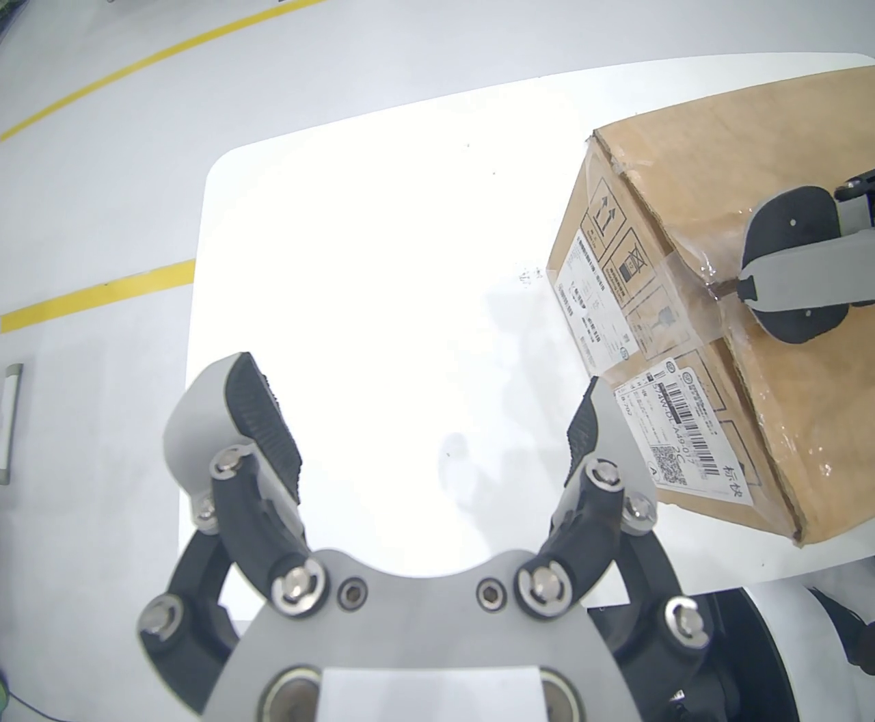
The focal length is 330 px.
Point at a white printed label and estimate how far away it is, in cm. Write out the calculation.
Location: (688, 452)
Edges: (647, 371), (709, 497)
Size in pixels = √((709 − 647)² + (497 − 371)²) = 140 px
Real size ≈ 8.4 cm
Distance from the camera = focal length × real size / size in pixels = 330 × 8.4 / 140 = 19.8 cm
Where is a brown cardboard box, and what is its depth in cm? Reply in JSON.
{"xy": [670, 186], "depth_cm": 16.7}
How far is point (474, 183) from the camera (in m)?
0.38
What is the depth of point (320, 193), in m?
0.41
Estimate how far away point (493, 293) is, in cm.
34.8
